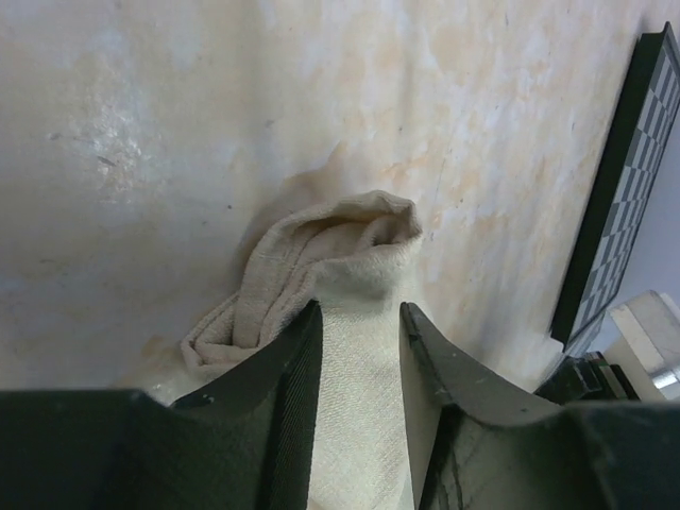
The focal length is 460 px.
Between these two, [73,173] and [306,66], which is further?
[306,66]

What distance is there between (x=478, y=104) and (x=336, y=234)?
0.372 ft

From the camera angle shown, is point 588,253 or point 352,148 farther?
point 588,253

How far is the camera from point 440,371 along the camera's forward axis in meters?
0.088

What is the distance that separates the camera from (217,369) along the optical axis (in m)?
0.124

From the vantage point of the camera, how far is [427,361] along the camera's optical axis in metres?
0.094

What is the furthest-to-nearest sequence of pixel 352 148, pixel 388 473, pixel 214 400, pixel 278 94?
1. pixel 388 473
2. pixel 352 148
3. pixel 278 94
4. pixel 214 400

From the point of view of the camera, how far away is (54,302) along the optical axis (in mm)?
97

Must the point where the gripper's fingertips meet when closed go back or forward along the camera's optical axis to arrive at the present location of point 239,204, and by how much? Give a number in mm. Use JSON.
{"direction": "back", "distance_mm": 24}

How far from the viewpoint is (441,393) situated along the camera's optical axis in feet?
0.254

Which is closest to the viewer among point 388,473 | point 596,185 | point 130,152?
point 130,152

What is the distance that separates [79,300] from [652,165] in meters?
0.669

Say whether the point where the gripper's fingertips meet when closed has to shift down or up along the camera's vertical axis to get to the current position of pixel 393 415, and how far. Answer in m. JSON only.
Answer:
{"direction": "down", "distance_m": 0.047}

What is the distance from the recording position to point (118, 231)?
0.336 feet

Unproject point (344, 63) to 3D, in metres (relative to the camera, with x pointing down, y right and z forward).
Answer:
(-0.058, 0.002, 0.138)

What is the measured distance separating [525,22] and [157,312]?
215 millimetres

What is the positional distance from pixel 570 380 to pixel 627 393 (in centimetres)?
2.8

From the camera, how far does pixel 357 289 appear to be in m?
0.140

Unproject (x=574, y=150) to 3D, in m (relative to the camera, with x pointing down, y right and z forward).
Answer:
(-0.082, 0.184, 0.351)

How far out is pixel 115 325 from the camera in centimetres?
10.9

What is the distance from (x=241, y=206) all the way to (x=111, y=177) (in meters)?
0.035

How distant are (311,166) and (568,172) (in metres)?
0.289

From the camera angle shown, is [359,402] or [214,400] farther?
[359,402]

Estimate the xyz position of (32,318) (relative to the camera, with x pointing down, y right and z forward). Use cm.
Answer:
(1.3, -6.2, 9.5)

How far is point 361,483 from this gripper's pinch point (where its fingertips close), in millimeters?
82

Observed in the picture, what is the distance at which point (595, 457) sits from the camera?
1.18 inches

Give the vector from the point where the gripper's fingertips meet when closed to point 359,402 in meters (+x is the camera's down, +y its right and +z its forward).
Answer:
(0.035, 0.001, 0.019)
